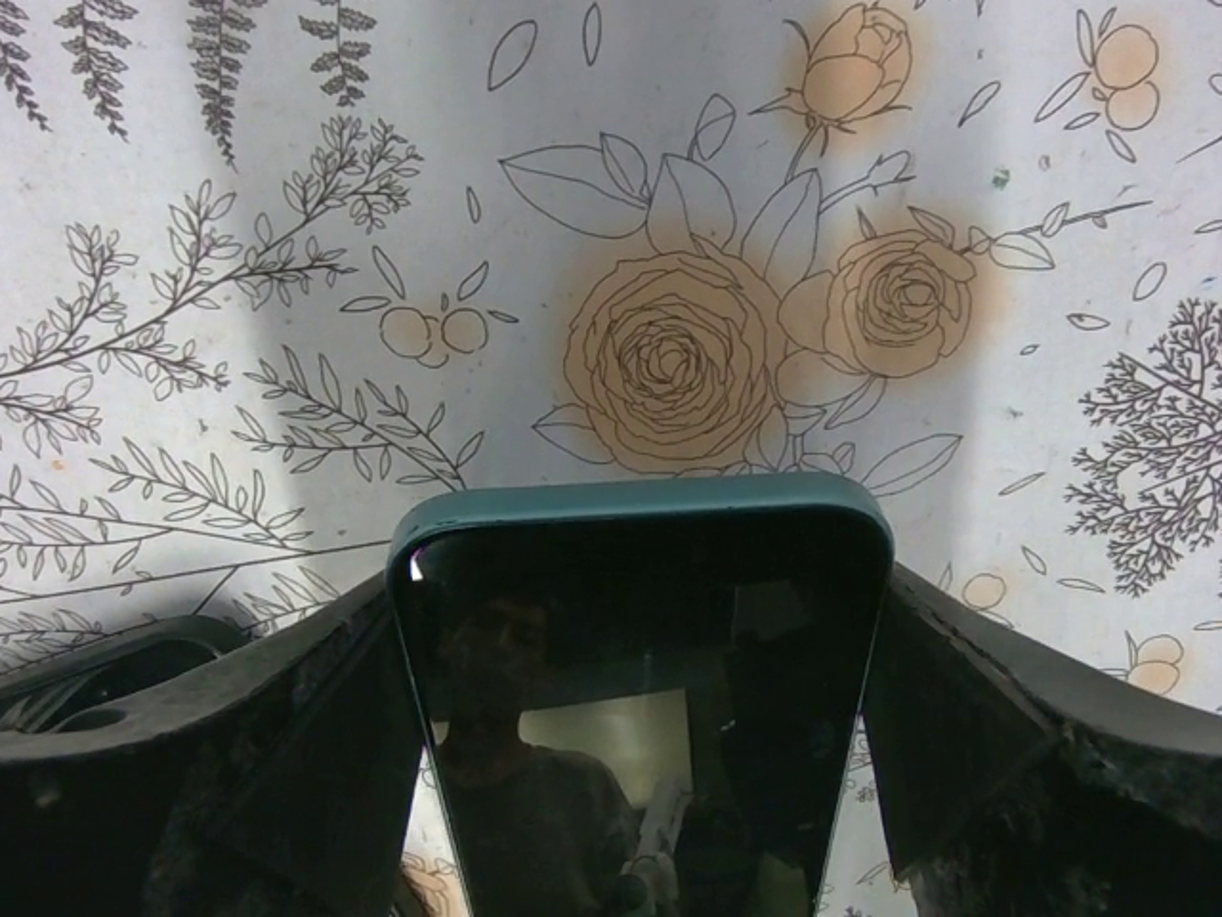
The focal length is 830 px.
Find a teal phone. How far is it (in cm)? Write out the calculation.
Position in the image: (638, 616)
Edge pixels: (419, 701), (860, 692)
Span in the image = √((860 - 419)² + (701 - 692)²) = 441 px
Physical span ≈ 6.6 cm
Distance = focal length · physical span / span in the image = 830 · 6.6 / 441 = 12.4 cm
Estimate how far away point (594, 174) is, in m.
0.139
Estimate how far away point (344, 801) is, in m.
0.099
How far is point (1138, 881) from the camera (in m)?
0.061
